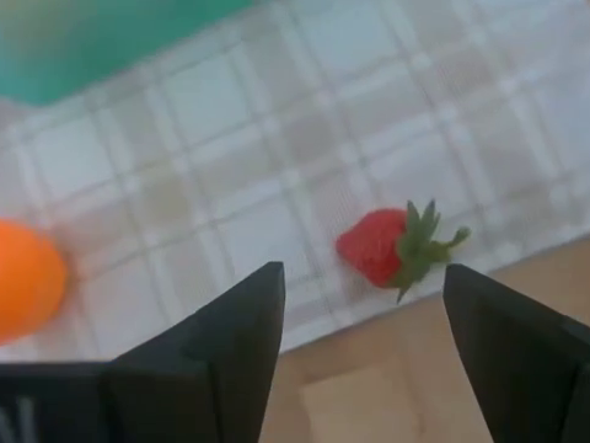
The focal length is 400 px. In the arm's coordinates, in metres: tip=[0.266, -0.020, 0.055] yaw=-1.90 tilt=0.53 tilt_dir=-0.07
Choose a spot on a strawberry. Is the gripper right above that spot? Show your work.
Strawberry: at (393, 246)
Where the gripper would land: (376, 286)
Offset right in the image ≈ 0.007 m
Offset up in the image ≈ 0.015 m
Image right, in the arm's axes = (cos(yaw), sin(yaw)) = (cos(-1.90), sin(-1.90)) = (-0.323, -0.946)
Image up, in the arm's axes = (-sin(yaw), cos(yaw)) = (0.946, -0.323)
Move = offset right × image right + offset up × image up = 0.007 × (-0.323, -0.946) + 0.015 × (0.946, -0.323) = (0.012, -0.011) m
New position = tip + move = (0.266, -0.020) + (0.012, -0.011) = (0.278, -0.031) m
Length of the move = √(0.012² + (-0.011)²) = 0.016 m
Lined up (within 0.02 m)? 0.016 < 0.02, so yes
